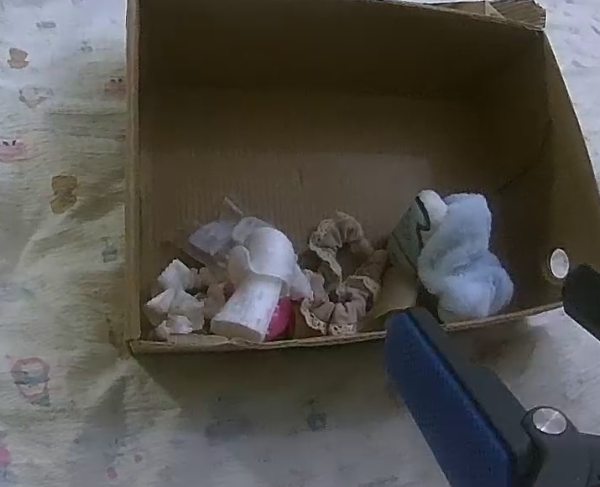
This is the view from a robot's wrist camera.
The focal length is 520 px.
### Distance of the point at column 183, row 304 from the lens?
0.265 m

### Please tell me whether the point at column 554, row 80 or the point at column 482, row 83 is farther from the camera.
The point at column 482, row 83

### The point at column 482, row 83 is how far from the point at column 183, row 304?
0.283 m

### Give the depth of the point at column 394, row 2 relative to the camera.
0.281 m

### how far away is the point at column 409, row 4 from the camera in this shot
0.285 m

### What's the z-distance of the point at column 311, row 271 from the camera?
0.315 m

